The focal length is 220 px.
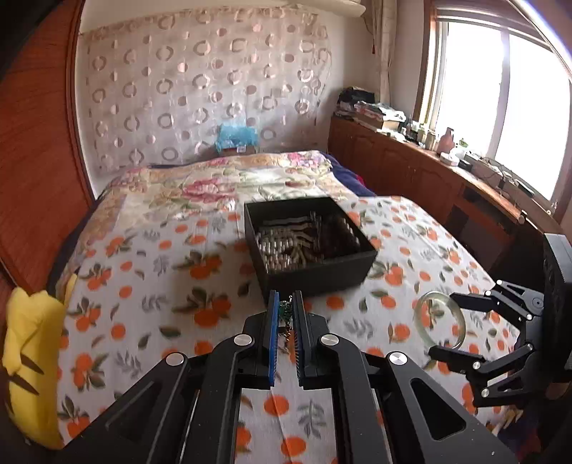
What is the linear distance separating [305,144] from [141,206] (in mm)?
1725

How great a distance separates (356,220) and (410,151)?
130.8 cm

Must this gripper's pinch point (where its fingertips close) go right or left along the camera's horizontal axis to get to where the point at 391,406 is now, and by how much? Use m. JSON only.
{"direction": "right", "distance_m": 0.034}

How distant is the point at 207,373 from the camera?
0.198ft

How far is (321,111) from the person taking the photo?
1.91m

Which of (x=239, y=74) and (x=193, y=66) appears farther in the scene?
(x=239, y=74)

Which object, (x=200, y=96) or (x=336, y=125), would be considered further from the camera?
(x=336, y=125)

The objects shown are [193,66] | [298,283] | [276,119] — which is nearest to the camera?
[298,283]

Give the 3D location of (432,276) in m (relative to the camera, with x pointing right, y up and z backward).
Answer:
(0.226, -0.052, -0.281)

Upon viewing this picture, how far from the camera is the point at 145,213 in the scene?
81.7cm

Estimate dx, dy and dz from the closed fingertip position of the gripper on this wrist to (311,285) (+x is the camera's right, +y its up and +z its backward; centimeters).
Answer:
(2.7, -0.9, -9.5)

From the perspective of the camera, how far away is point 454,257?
1.057ft

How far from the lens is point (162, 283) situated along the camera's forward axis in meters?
0.24

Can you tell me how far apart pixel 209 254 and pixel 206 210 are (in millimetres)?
632

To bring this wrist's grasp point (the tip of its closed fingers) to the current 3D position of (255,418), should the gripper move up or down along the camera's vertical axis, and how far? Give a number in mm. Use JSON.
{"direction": "down", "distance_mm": 112}

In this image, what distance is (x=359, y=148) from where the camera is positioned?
1765mm

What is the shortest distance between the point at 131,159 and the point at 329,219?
6.724 feet

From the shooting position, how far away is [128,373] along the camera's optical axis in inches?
5.71

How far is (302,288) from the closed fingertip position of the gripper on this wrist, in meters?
0.10

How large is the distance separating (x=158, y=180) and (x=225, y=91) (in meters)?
1.09

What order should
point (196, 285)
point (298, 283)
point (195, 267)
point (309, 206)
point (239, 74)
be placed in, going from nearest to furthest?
point (298, 283) → point (196, 285) → point (195, 267) → point (309, 206) → point (239, 74)

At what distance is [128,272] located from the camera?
0.24m

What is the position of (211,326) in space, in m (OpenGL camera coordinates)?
(-0.075, -0.085, -0.204)

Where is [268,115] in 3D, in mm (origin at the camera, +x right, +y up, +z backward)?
(-160, 1184, -1798)

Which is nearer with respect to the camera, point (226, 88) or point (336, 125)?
point (226, 88)

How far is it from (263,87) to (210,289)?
199.2 cm

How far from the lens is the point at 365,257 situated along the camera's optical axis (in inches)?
8.82
